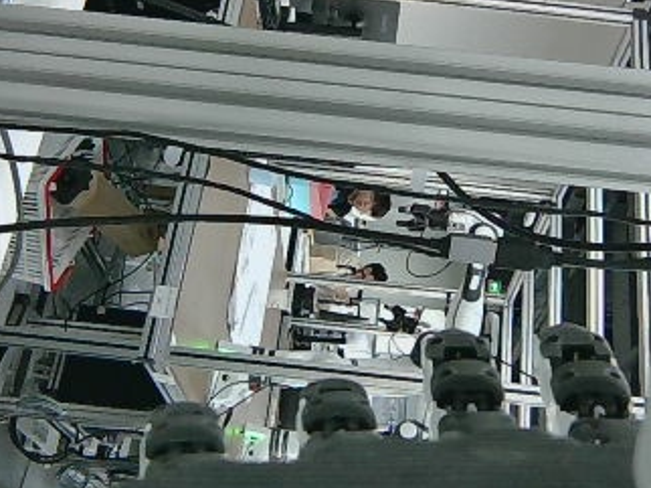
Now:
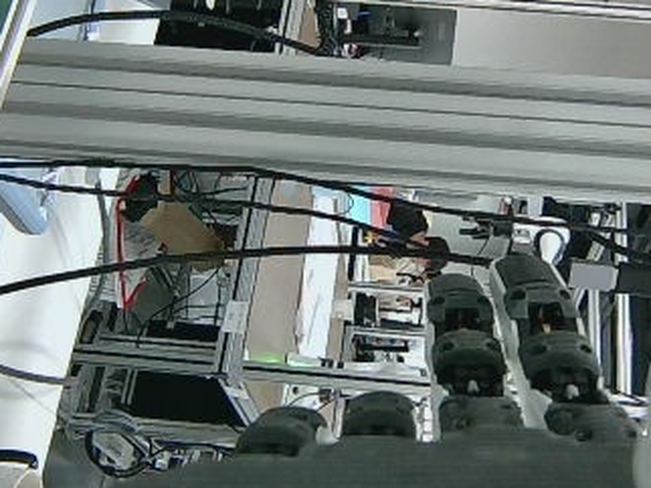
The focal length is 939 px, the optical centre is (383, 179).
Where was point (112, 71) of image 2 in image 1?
out of view
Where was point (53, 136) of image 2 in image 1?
out of view
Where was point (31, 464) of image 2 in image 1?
out of view
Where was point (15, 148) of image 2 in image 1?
out of view
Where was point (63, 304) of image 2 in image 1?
out of view
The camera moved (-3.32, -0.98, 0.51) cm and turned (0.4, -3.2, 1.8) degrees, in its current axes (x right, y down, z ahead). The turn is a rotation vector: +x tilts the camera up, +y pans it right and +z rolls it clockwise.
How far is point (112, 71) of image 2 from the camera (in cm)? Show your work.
Same point in image 1: out of view, so can't triangulate
Depth by eye: about 49.2 cm
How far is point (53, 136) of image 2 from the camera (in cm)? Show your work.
Same point in image 1: out of view, so can't triangulate
Depth by eye: about 48.6 cm
